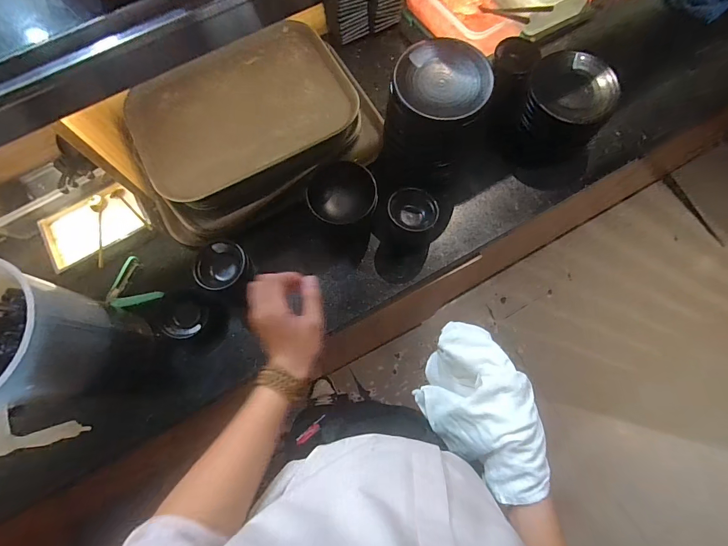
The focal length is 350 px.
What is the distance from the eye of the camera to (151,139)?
0.643 meters

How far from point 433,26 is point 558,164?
0.397 m

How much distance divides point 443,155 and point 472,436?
1.469ft

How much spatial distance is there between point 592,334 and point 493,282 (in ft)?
1.724

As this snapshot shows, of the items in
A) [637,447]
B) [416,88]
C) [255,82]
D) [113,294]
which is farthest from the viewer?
[637,447]

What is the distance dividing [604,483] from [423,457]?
5.264ft

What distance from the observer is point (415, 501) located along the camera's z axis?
1.043 feet

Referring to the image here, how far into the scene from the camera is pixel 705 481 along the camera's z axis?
1296mm

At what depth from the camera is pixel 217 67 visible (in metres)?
0.698

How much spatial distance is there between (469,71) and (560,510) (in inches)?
72.67

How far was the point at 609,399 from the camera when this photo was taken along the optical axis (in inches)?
59.04

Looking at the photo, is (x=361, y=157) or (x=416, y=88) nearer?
(x=416, y=88)

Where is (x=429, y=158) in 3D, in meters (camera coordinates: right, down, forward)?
(0.115, -0.202, 0.621)

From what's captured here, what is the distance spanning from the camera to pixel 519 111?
626 mm

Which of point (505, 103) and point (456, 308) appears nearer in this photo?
point (505, 103)

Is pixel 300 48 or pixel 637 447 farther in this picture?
pixel 637 447

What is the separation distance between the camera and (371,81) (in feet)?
2.632

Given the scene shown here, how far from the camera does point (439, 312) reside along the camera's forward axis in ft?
4.783

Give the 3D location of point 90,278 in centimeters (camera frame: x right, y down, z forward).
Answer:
(-53.1, 1.1, 68.8)

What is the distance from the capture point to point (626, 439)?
4.763ft

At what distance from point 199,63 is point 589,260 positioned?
1594mm

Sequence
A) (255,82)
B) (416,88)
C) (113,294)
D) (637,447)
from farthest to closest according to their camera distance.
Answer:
(637,447)
(255,82)
(113,294)
(416,88)

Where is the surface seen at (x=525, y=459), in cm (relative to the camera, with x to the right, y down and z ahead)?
(18.5, 21.3, 40.5)
